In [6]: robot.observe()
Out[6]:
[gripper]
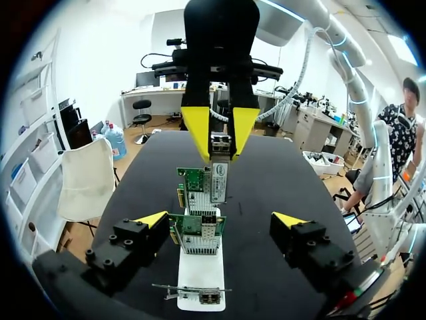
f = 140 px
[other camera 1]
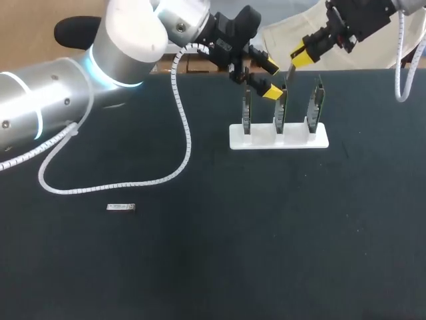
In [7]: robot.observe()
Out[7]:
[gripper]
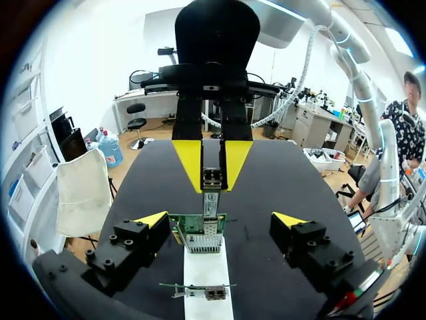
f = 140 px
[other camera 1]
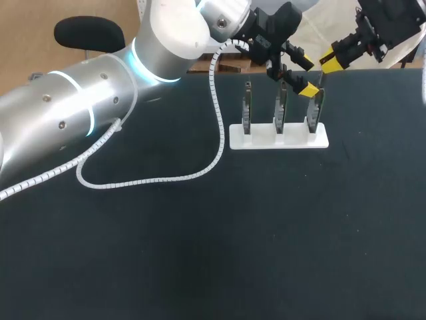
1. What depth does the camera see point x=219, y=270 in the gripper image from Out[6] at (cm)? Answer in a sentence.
The depth is 19.6 centimeters.
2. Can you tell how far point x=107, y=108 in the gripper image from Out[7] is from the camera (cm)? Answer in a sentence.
That's 171.6 centimeters.
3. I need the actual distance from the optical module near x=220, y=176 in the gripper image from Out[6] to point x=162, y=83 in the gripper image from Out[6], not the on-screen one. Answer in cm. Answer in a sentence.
The distance is about 306.0 centimeters.
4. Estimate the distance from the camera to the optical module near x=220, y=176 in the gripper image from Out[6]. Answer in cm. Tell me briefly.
Roughly 12.8 centimeters.
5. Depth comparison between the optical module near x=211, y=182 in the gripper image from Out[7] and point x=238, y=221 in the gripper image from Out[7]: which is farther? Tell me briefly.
Probably point x=238, y=221 in the gripper image from Out[7].
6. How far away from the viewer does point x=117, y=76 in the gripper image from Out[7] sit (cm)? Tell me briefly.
Roughly 173.1 centimeters from the viewpoint.
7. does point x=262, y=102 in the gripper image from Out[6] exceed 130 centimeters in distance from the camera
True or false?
true
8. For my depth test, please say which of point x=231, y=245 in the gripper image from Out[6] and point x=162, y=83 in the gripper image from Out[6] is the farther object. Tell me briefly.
Point x=162, y=83 in the gripper image from Out[6].
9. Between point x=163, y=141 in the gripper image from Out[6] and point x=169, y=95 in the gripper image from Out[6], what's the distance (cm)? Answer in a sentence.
I get 251.9 centimeters.
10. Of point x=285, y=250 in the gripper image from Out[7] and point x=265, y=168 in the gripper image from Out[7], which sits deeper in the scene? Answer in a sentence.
I think point x=265, y=168 in the gripper image from Out[7].
